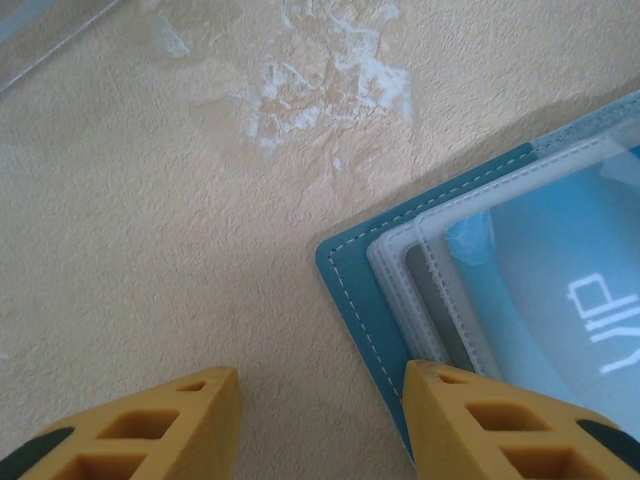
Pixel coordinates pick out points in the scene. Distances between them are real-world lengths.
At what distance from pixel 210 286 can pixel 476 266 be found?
6.3 centimetres

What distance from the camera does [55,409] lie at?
9.5cm

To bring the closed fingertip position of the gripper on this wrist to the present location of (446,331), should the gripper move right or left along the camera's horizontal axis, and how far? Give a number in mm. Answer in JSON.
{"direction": "right", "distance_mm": 28}

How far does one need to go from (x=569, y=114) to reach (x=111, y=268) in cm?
12.0

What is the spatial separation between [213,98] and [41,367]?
0.259 feet

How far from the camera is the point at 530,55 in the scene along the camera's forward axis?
3.81 inches

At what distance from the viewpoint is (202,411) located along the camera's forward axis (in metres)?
0.070

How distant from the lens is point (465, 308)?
0.086 m

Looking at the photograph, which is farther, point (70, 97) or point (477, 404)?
point (70, 97)

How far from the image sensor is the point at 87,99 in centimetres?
9.5

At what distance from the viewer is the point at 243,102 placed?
3.77 inches

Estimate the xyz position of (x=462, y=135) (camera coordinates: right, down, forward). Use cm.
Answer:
(3.6, -2.5, 9.7)

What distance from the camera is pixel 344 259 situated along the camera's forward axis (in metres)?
0.093

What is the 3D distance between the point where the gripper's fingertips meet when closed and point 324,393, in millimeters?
5

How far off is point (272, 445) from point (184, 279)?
0.047 meters

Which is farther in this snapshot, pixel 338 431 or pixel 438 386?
pixel 338 431

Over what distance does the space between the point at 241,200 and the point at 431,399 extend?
6.1 cm

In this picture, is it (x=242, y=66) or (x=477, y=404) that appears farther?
(x=242, y=66)

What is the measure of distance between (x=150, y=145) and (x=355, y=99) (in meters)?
0.052

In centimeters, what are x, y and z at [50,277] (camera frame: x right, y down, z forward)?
(-6.6, 1.0, 9.5)

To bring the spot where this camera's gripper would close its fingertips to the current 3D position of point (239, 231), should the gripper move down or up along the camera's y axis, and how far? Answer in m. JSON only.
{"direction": "up", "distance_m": 0.036}

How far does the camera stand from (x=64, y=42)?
9.5cm

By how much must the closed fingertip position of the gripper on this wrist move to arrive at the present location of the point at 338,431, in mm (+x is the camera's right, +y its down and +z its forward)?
(5, 14, 3)

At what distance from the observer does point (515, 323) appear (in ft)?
0.282

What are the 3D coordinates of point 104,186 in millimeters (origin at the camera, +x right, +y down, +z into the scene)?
(-52, -13, 95)
